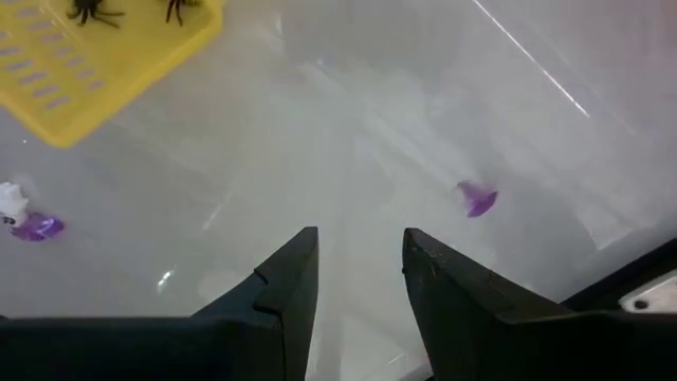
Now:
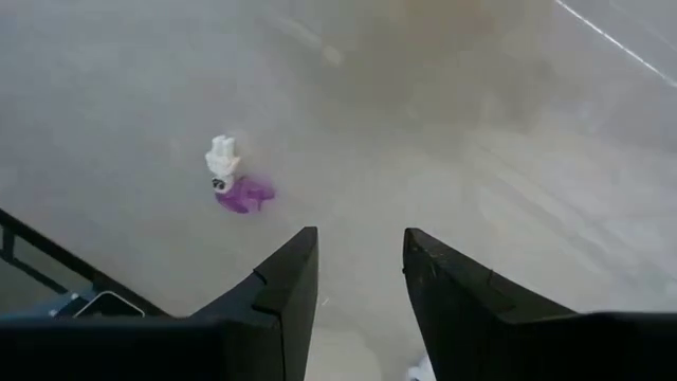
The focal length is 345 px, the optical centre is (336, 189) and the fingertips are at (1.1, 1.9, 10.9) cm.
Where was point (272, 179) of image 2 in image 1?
[59, 215]
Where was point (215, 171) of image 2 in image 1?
[4, 211]
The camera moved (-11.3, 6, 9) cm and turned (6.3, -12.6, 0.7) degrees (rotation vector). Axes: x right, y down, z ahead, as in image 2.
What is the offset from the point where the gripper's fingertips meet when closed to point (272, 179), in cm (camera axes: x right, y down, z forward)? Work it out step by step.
In image 1: (59, 215)
Lens distortion: small
Corrected for the turn = (59, 215) rotated by (-6.3, 12.6, -0.7) degrees = (164, 250)
Parallax in x = 164 − 272 = -108 px
Pixels from centre = 164 − 336 = -172 px
Depth = (focal length × move right − pixels from centre × move ahead) / parallax = (345 × (-11.3) − (-172) × 9) / (-108) = (-3898.5 − (-1548)) / (-108) = -2350.5 / (-108) = 21.8 cm
Right of the camera = (x − centre x) × depth / focal length = (272 − 336) × 21.8 / 345 = -4.0 cm
Down from the camera = (y − centre y) × depth / focal length = (179 − 189) × 21.8 / 345 = -0.6 cm
Offset = (right, down, depth) − fingertips = (-4.0, -0.6, 21.8) − (1.1, 1.9, 10.9) = (-5.1, -2.5, 10.9) cm
Between the fingers? no
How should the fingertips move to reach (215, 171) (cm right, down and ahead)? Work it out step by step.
In image 1: (4, 211)
Lens distortion: small
Corrected for the turn = (4, 211) rotated by (-6.3, 12.6, -0.7) degrees = (124, 246)
Parallax in x = 124 − 215 = -91 px
Pixels from centre = 124 − 336 = -212 px
Depth = (focal length × move right − pixels from centre × move ahead) / parallax = (345 × (-11.3) − (-212) × 9) / (-91) = (-3898.5 − (-1908)) / (-91) = -1990.5 / (-91) = 21.9 cm
Right of the camera = (x − centre x) × depth / focal length = (215 − 336) × 21.9 / 345 = -7.7 cm
Down from the camera = (y − centre y) × depth / focal length = (171 − 189) × 21.9 / 345 = -1.1 cm
Offset = (right, down, depth) − fingertips = (-7.7, -1.1, 21.9) − (1.1, 1.9, 10.9) = (-8.8, -3.0, 11.0) cm
Between the fingers? no
